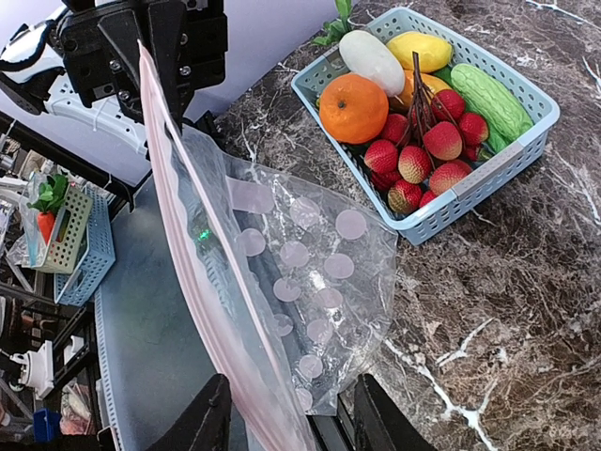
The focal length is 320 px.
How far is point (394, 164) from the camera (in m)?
0.319
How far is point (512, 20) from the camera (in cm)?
35.5
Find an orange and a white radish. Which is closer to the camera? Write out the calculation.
Orange: pixel (353, 105), depth: about 29.3 cm
White radish: pixel (368, 58), depth: about 33.7 cm
Comparison: 29.3 < 33.7
Closer: orange
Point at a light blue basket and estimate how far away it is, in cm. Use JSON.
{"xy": [73, 290], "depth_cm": 64.7}
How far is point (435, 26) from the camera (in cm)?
33.0
